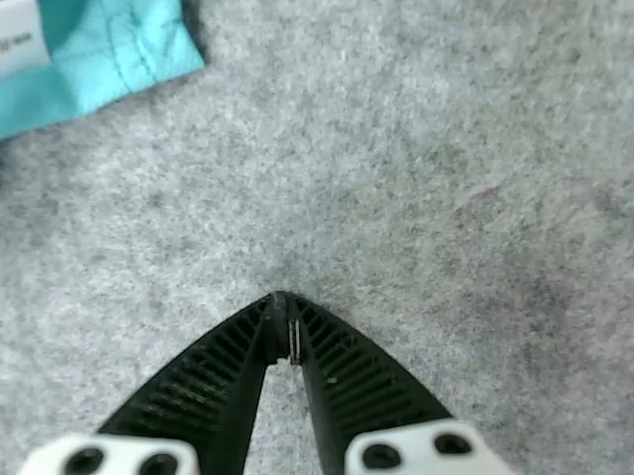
<question>The spot at (475,148) — depth in cm?</question>
<answer>11.5 cm.</answer>
<question>Please report the distance between the lens and the spot at (23,260). Answer in cm.</question>
<answer>12.1 cm.</answer>
<question>Checking: how far is the spot at (137,178) from the spot at (338,371) in cm?</question>
<answer>6.9 cm.</answer>
<question>how far apart the spot at (579,171) and the spot at (475,148)
Answer in cm.</question>
<answer>2.7 cm.</answer>
